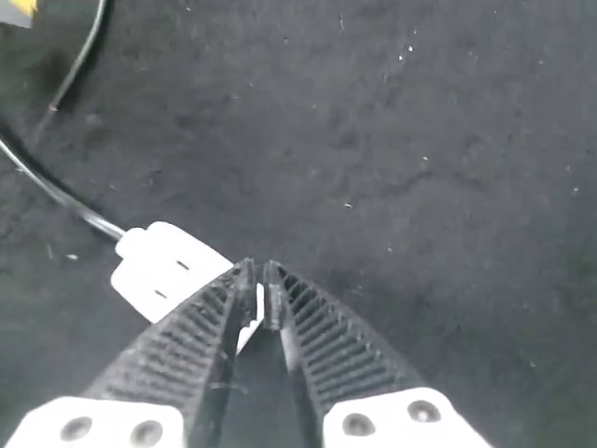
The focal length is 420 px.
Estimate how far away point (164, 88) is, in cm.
17.0
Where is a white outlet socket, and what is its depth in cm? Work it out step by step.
Pixel: (160, 269)
Edge pixels: (128, 300), (191, 237)
Size in the image = √((191 − 128)² + (300 − 237)²) = 89 px
Real size ≈ 3.1 cm
Distance from the camera = focal length × real size / size in the image = 420 × 3.1 / 89 = 14.6 cm
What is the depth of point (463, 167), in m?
0.163
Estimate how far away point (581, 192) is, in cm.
16.0
